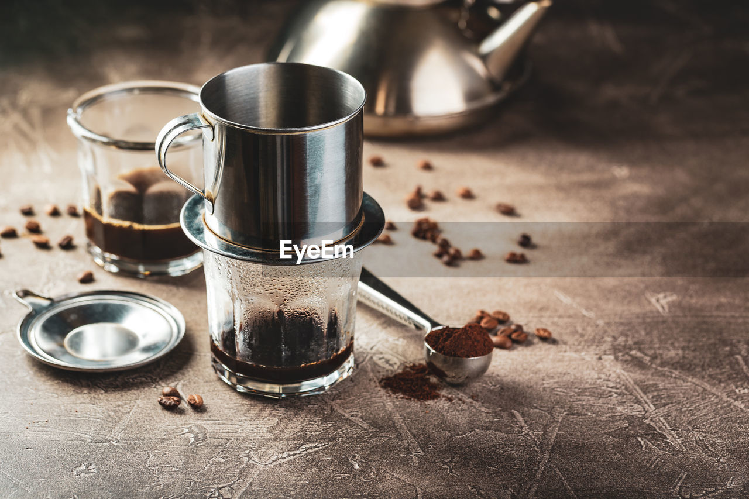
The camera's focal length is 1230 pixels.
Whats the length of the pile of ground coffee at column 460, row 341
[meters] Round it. About 0.03 m.
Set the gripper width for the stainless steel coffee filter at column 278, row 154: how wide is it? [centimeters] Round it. About 7 cm.
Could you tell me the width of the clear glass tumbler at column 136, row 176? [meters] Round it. About 0.06 m.
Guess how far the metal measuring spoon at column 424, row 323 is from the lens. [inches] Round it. About 22 in.
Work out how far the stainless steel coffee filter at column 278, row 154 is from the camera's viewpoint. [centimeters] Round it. About 47 cm.
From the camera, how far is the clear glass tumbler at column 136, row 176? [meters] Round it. About 0.60 m.
